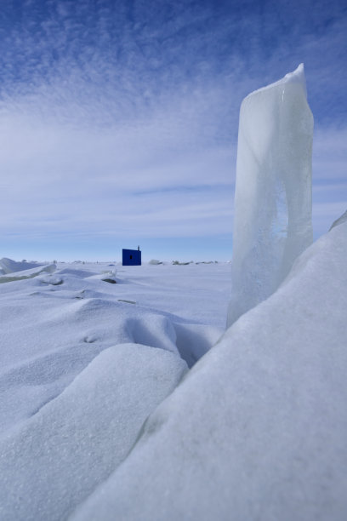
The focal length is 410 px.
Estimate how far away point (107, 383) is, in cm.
115.2
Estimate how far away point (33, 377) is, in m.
1.490
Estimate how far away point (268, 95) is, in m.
1.707
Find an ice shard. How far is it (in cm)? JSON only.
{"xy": [270, 189], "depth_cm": 173.9}
